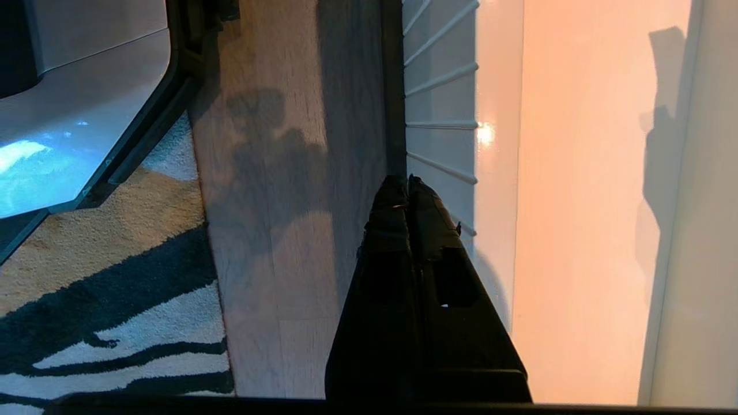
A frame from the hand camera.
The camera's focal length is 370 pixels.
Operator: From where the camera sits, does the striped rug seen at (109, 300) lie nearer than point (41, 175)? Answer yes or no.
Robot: no
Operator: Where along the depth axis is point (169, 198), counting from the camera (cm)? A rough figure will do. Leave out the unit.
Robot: 53
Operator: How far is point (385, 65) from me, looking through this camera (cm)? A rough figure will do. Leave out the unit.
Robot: 52
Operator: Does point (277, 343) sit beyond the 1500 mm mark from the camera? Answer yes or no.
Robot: no
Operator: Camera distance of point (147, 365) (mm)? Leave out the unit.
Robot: 585
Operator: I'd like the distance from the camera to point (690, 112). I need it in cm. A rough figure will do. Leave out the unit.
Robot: 27
